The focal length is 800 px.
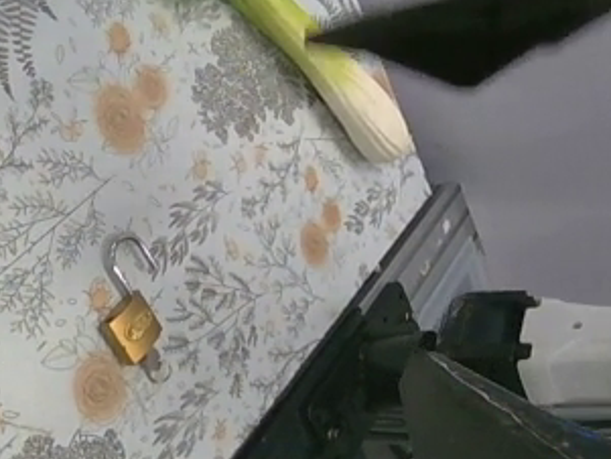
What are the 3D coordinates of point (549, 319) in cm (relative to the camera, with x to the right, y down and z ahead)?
(17.2, 6.6, 60.2)

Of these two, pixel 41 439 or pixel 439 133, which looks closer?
pixel 41 439

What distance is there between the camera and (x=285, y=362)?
608 mm

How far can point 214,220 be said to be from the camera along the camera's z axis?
566mm

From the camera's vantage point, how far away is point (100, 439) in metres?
0.448

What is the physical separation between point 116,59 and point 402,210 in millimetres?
377

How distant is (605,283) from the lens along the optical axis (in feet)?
2.968

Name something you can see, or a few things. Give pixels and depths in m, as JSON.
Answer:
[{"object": "small padlock", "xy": [130, 325], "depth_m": 0.470}]

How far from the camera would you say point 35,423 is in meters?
0.412

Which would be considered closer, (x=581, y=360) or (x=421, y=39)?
(x=421, y=39)

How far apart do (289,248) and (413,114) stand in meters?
0.311

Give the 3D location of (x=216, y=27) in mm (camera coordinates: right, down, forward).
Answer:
(-68, -152, 606)

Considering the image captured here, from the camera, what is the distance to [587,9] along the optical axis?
0.958 feet

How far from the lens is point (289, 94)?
67.2 centimetres

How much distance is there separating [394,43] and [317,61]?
322 mm

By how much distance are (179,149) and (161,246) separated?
74mm

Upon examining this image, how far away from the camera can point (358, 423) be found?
0.665 metres

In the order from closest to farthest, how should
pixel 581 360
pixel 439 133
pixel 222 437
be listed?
pixel 222 437 → pixel 581 360 → pixel 439 133
